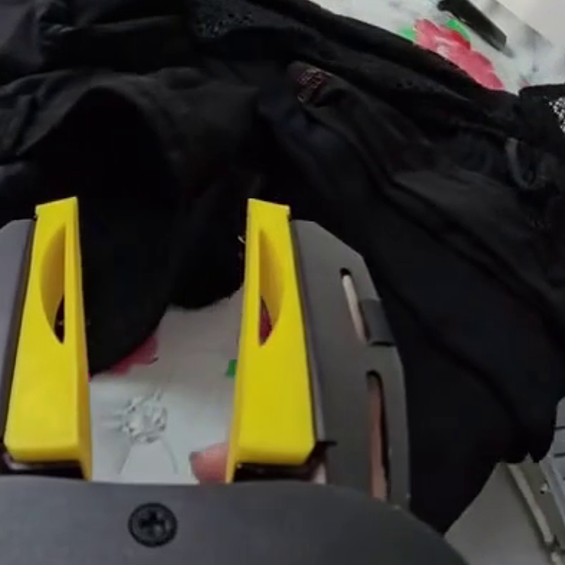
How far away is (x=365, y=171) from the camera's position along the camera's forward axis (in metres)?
0.444

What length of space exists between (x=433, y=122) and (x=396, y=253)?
18.9cm

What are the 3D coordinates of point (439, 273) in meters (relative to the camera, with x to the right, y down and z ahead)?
(0.171, -0.005, 0.441)

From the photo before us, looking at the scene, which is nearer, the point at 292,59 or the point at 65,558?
the point at 65,558

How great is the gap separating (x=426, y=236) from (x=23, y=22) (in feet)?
1.683

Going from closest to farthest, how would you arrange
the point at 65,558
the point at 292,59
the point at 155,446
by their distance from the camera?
the point at 65,558
the point at 155,446
the point at 292,59

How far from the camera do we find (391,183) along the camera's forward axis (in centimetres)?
45.5

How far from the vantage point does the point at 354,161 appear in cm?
43.7

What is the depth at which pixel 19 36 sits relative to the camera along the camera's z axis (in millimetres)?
312

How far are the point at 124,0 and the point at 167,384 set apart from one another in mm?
425

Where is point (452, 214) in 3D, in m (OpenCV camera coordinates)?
(0.191, -0.067, 0.442)

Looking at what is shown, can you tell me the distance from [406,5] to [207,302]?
2.986 feet

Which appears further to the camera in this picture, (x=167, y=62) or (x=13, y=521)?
(x=167, y=62)

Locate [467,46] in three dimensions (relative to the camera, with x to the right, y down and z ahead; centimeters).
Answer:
(48.7, -52.1, 85.1)

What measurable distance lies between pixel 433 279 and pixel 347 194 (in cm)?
13.0

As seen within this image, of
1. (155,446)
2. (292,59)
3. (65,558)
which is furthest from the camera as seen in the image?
(292,59)

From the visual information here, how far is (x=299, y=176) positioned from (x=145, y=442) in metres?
0.288

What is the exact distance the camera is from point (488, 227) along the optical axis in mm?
444

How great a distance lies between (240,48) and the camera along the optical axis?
424 millimetres

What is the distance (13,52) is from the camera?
1.009 ft

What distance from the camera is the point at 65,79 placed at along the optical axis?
29.7 centimetres

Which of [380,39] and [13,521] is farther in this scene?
[380,39]

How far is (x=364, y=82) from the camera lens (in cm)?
45.8
